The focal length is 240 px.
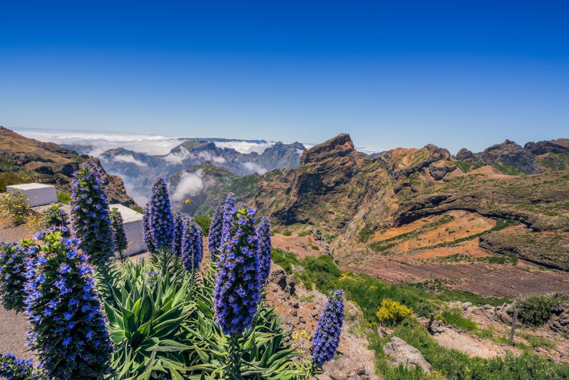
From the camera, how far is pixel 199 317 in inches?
286

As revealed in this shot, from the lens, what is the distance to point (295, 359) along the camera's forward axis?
10.2 m

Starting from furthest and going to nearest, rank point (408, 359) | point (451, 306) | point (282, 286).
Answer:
point (451, 306), point (282, 286), point (408, 359)

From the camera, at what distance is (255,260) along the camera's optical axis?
19.6ft

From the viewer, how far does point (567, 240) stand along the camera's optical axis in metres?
54.7

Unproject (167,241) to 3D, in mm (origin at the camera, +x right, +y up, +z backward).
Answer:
(-4688, -2063, -9413)

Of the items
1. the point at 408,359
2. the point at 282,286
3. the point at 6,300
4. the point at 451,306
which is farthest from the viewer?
the point at 451,306

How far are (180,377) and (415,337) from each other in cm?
1630

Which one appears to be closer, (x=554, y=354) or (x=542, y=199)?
(x=554, y=354)

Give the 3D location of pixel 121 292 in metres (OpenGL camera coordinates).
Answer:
(-5.36, -3.39, -7.74)

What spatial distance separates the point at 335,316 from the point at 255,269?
13.2 ft

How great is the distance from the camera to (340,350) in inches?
539

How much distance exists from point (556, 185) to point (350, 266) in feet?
202

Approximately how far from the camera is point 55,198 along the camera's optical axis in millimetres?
26900

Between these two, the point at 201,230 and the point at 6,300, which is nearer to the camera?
the point at 6,300

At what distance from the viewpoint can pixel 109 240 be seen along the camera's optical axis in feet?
24.8

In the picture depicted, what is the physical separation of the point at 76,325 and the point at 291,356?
667cm

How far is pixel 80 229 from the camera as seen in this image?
7290mm

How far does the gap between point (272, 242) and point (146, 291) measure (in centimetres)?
2986

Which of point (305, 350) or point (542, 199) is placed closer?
point (305, 350)

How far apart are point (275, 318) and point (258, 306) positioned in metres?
1.18

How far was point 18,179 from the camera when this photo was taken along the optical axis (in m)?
34.0

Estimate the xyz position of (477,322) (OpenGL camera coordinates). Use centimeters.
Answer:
(1923, -1330, -2404)
